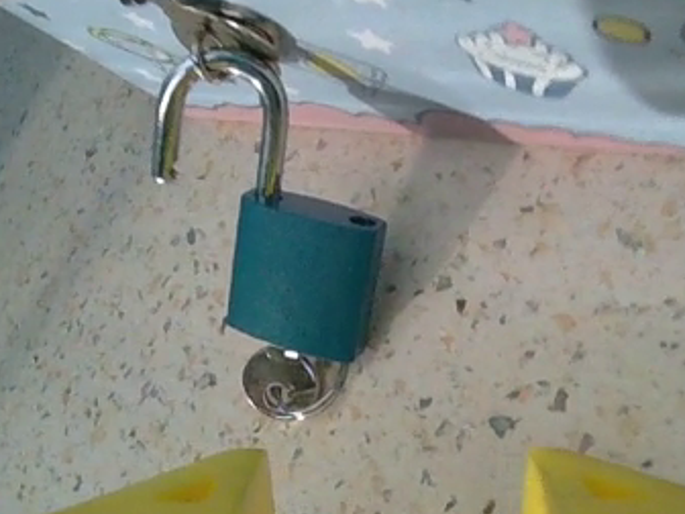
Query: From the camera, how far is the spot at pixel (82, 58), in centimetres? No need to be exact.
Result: 28
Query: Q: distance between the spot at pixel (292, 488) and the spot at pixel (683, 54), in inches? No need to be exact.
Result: 4
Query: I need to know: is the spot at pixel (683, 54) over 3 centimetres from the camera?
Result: yes
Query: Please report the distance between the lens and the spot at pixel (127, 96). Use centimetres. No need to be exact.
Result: 24
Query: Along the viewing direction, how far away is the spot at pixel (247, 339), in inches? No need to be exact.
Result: 6
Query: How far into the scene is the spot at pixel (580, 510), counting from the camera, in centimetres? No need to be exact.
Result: 8
